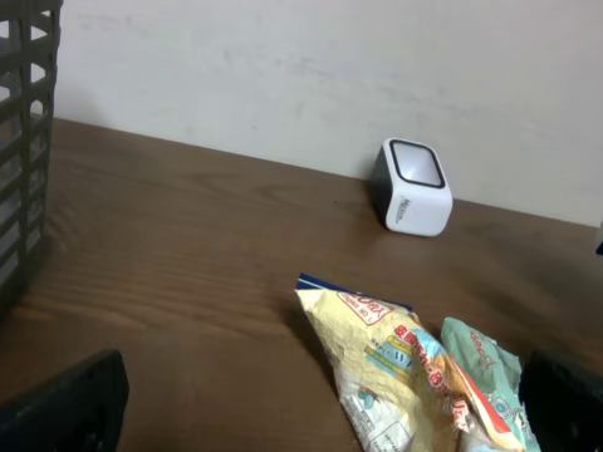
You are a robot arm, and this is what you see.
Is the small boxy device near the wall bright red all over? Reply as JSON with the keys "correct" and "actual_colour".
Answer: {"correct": false, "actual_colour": "white with dark parts"}
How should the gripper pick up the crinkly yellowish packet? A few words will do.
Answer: Pinch gently, without crushing it.
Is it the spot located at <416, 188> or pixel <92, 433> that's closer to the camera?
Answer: Pixel <92, 433>
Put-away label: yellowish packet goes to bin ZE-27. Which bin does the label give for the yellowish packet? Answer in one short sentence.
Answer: The label sends it to bin ZE-27.
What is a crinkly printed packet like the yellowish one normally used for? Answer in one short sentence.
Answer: It is normally used to hold and protect a product, such as a snack, until it is opened.
